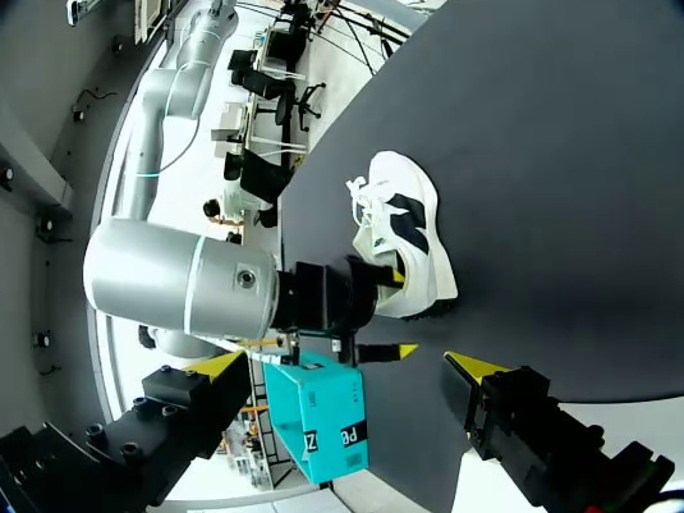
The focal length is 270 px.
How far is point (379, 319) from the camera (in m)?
0.539
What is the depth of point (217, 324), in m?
0.212
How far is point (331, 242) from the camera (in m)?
0.739
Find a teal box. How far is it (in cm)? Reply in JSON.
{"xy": [316, 395], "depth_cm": 52.6}
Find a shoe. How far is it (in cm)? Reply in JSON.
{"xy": [395, 204], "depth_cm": 39.6}
